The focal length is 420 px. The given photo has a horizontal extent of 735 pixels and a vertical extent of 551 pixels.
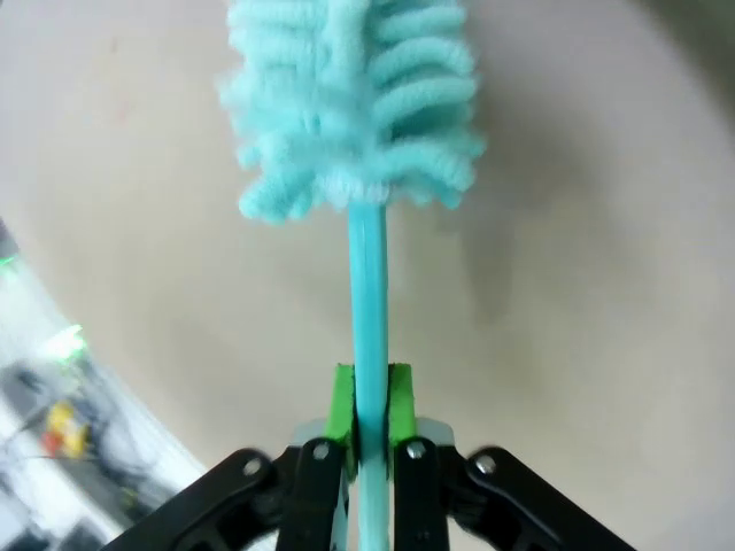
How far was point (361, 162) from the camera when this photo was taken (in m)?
0.099

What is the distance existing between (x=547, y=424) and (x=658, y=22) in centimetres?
22.9

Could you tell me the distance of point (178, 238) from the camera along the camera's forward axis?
241 millimetres

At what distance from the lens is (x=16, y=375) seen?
60.0cm

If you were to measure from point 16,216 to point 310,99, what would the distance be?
36.7cm

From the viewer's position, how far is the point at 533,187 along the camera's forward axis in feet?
0.591

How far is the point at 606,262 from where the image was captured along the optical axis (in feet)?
0.598

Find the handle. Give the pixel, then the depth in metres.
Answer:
(368, 286), 0.114 metres

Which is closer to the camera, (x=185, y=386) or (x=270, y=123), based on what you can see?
(x=270, y=123)

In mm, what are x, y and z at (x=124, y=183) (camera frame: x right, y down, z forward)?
(-163, -67, 238)

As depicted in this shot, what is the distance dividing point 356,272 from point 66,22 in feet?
1.020

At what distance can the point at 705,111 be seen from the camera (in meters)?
0.141

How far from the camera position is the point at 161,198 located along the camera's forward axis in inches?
9.22

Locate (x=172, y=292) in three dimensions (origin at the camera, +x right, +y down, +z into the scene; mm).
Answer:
(-131, 6, 258)

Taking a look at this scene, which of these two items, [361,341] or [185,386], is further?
[185,386]

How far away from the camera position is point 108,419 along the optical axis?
0.581m

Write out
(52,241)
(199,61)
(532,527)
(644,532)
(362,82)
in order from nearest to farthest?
(532,527) < (362,82) < (199,61) < (644,532) < (52,241)

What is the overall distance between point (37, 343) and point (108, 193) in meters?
0.318
